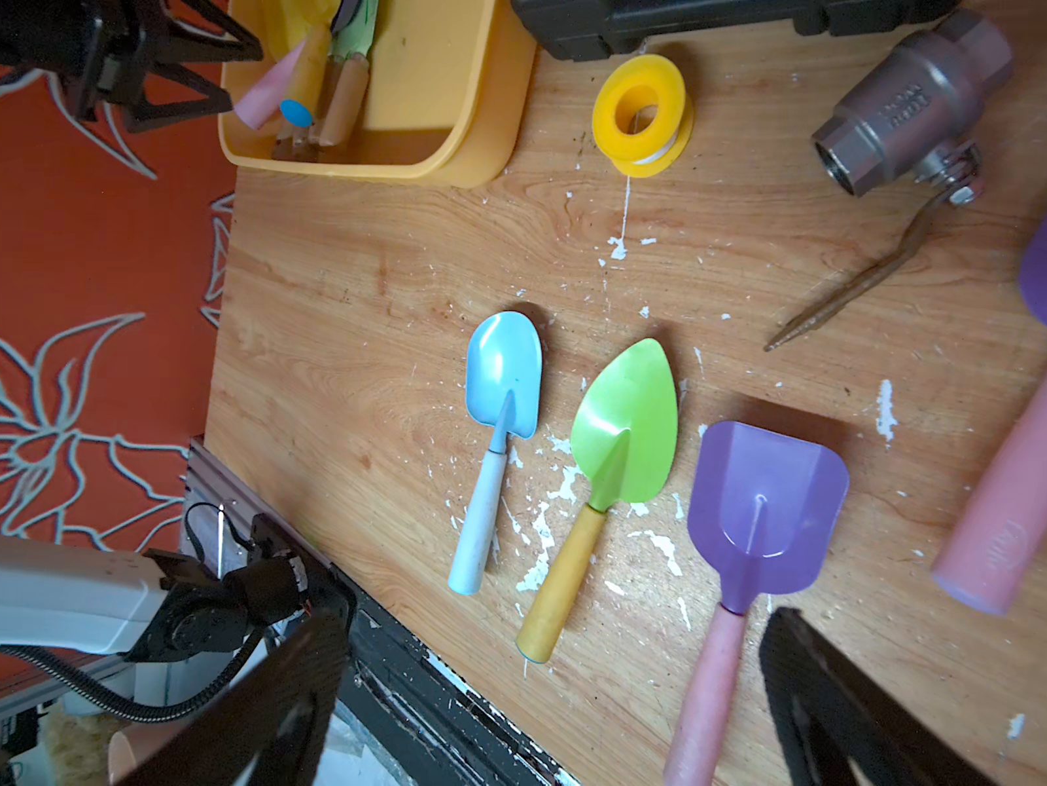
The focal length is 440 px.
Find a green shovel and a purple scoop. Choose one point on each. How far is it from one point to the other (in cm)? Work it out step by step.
Green shovel: pixel (626, 416), depth: about 29.1 cm
Purple scoop: pixel (770, 481), depth: about 24.0 cm
Gap across the image: about 7.6 cm
Depth gap = 29.1 - 24.0 = 5.1 cm
Straight-line distance = sqrt(gap across the image^2 + depth gap^2) = sqrt(7.6^2 + 5.1^2) = 9.2 cm
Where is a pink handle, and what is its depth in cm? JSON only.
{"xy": [979, 566], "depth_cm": 17.9}
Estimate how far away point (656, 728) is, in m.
0.287
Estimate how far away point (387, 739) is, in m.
0.424
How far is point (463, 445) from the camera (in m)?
0.374
